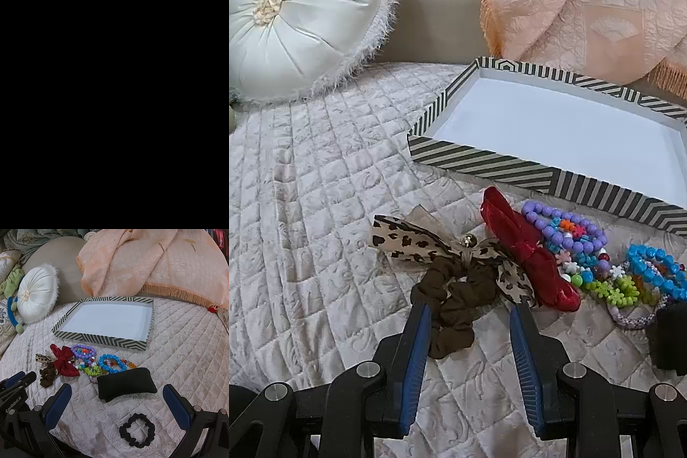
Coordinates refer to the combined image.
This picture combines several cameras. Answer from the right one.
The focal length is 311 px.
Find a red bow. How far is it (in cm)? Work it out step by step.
Pixel: (522, 242)
Opposite edges: (486, 189), (568, 311)
Span in the image = sqrt((568 - 486)**2 + (311 - 189)**2) = 147 px
True span ~ 9.5 cm
Distance from the camera = focal length * true span / span in the image = 311 * 9.5 / 147 = 20.1 cm
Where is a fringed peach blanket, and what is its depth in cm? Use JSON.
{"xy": [647, 1], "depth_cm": 31.3}
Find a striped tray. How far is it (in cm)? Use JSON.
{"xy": [487, 161], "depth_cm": 28.1}
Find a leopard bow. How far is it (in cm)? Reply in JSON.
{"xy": [414, 240], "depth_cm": 22.3}
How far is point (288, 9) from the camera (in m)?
0.34
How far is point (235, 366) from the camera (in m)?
0.20
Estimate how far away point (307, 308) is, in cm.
21.9
